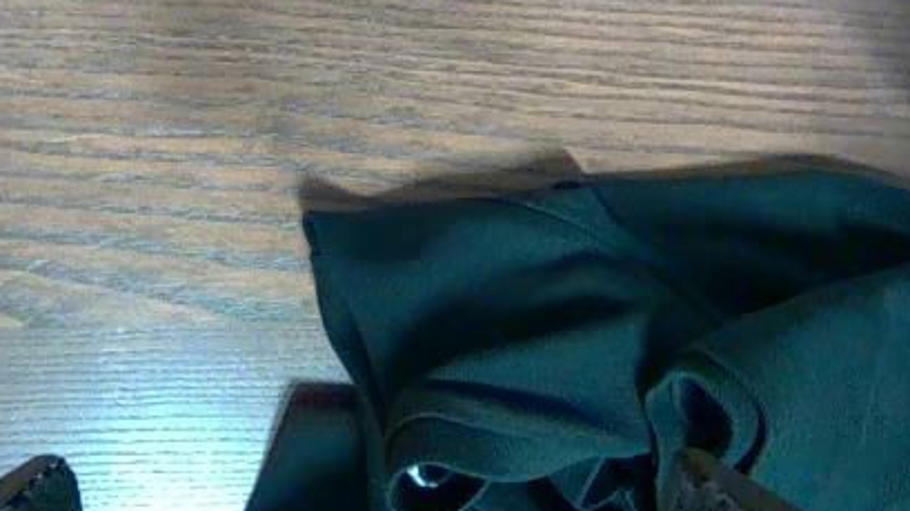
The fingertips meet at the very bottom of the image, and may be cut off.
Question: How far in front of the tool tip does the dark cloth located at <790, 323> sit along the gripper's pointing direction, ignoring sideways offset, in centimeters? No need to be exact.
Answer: About 14 cm, forward only.

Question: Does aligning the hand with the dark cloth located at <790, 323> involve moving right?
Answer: Yep.

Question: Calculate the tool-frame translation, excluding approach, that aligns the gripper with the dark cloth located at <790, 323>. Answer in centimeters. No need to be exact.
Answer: Move 15 cm right and 6 cm down.

